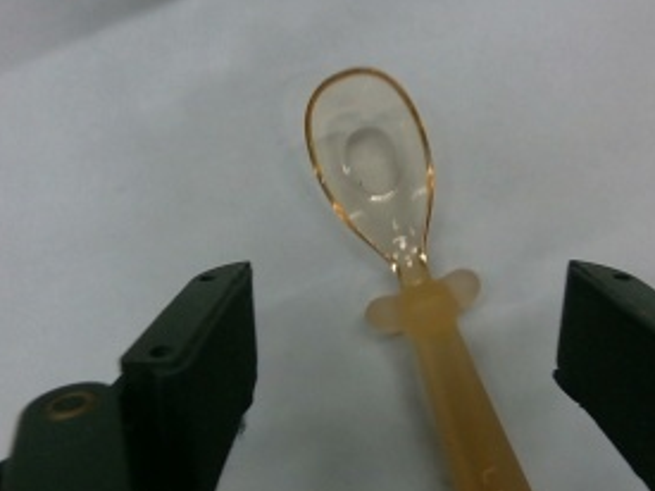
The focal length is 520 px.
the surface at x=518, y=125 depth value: 12.5 centimetres
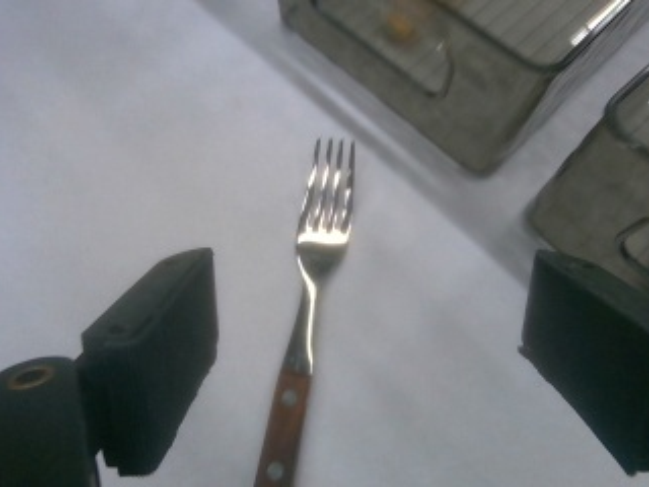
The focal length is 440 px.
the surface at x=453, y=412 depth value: 17.9 centimetres
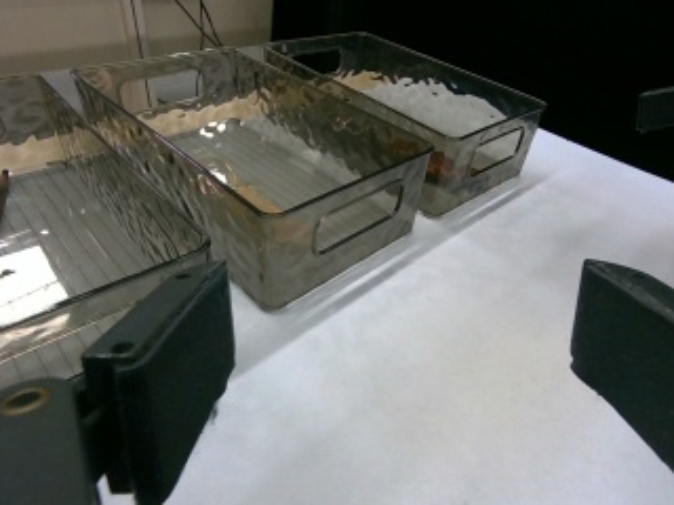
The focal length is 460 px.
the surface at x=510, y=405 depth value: 25.1 centimetres
